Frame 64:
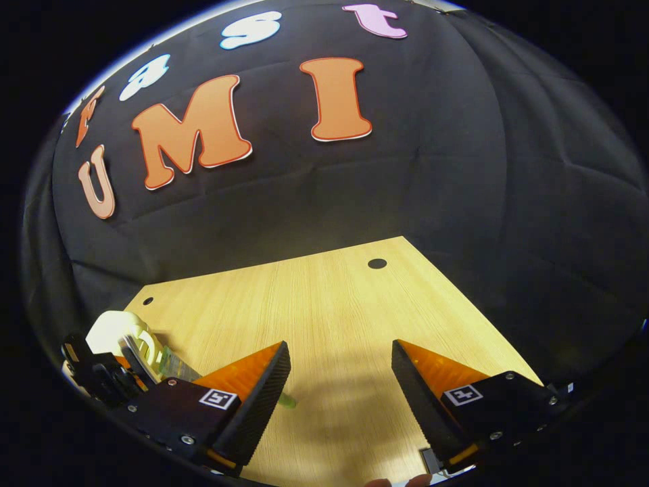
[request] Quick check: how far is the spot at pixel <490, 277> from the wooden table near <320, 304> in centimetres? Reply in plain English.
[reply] In the real scene, the spot at pixel <490, 277> and the wooden table near <320, 304> are separated by 66.2 centimeters, point to point.
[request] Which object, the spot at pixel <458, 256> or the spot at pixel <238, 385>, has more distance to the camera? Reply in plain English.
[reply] As for the spot at pixel <458, 256> and the spot at pixel <238, 385>, the farther away is the spot at pixel <458, 256>.
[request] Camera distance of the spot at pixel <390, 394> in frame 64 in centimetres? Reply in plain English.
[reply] The picture puts the spot at pixel <390, 394> in frame 64 at a depth of 24.3 centimeters.
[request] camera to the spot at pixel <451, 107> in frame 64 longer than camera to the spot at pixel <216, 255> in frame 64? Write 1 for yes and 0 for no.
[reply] 0
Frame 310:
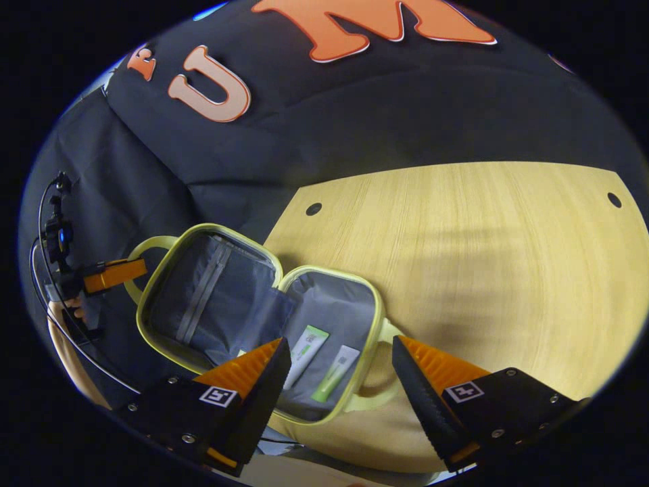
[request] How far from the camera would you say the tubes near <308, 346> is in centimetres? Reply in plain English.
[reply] Along the camera's viewing axis, the tubes near <308, 346> are 33.1 centimeters out.
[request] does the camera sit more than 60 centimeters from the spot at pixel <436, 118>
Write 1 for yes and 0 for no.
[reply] 0
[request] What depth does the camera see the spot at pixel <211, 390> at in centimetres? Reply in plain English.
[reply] Relative to the camera, the spot at pixel <211, 390> sits at a depth of 6.5 centimeters.
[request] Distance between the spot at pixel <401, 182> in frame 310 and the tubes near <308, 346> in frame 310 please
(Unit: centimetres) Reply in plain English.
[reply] The straight-line distance between the spot at pixel <401, 182> in frame 310 and the tubes near <308, 346> in frame 310 is 49.2 centimeters.
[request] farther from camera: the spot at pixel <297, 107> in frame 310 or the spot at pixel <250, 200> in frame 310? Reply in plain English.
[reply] As for the spot at pixel <297, 107> in frame 310 and the spot at pixel <250, 200> in frame 310, the farther away is the spot at pixel <250, 200> in frame 310.
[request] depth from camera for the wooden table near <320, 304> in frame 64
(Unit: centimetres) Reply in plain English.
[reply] The camera sees the wooden table near <320, 304> in frame 64 at a depth of 48.3 centimeters.
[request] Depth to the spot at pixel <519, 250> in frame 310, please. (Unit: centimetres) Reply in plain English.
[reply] The distance between the lens and the spot at pixel <519, 250> in frame 310 is 27.2 centimeters.
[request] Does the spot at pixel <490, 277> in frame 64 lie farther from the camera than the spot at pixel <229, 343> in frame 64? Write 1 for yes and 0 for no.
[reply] 1
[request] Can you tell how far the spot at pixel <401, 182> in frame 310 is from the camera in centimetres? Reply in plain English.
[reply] The estimated depth of the spot at pixel <401, 182> in frame 310 from the camera is 53.5 centimeters.
